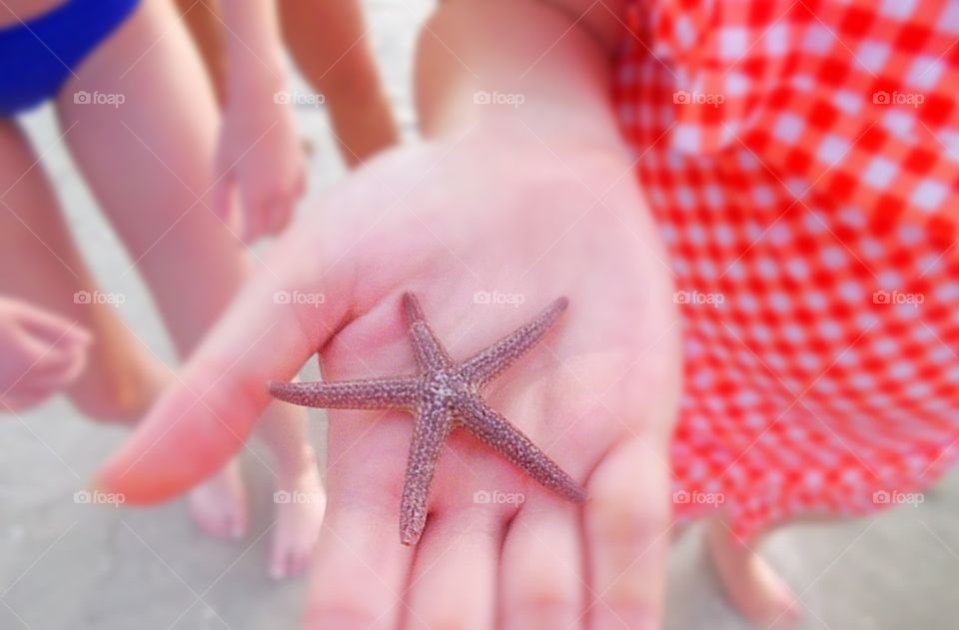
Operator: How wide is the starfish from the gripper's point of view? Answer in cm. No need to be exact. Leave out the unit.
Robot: 8
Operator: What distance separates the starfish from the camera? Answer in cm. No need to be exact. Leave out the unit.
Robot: 19
